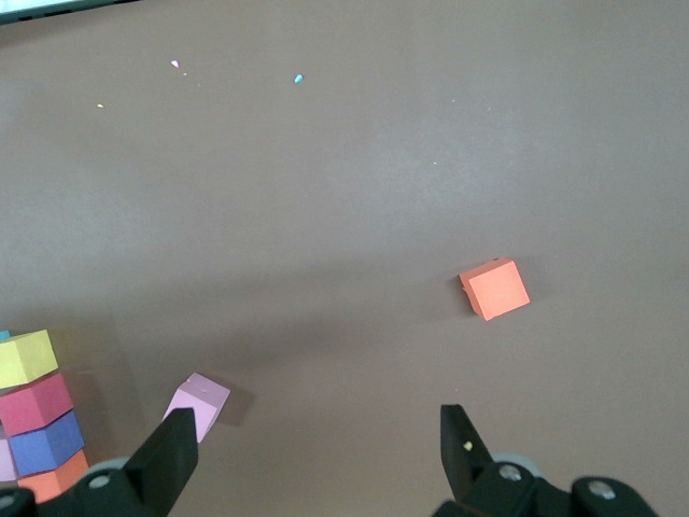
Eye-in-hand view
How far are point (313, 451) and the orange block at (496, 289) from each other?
366 millimetres.
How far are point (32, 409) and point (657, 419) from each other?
893 millimetres.
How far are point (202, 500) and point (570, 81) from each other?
819 millimetres.
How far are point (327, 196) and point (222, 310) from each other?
229 millimetres.
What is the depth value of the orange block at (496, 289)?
530 millimetres.
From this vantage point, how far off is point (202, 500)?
654 millimetres.
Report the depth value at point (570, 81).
551 millimetres.
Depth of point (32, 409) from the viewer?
584 millimetres.
